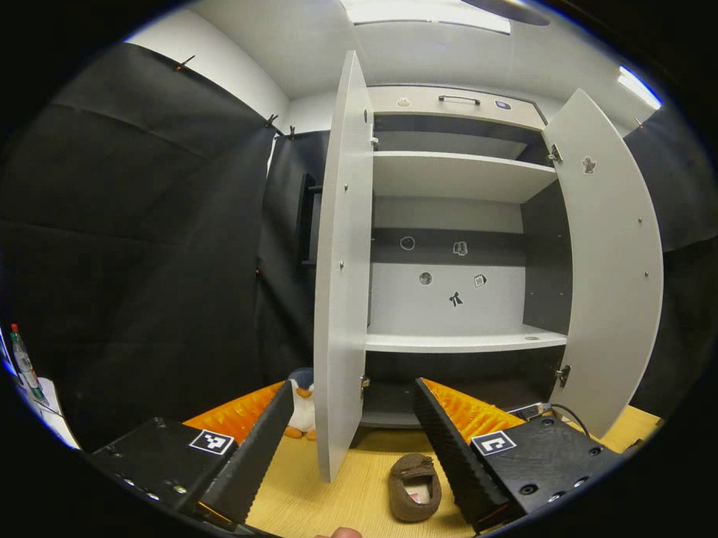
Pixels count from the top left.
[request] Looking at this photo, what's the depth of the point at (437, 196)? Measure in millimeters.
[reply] 694mm
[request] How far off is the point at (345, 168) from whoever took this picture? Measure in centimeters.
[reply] 24.7cm
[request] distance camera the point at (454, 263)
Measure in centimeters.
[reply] 69.0cm
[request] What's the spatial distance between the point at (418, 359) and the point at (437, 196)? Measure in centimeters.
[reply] 54.0cm
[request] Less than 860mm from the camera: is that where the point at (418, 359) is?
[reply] yes
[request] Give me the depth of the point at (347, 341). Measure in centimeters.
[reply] 28.2cm
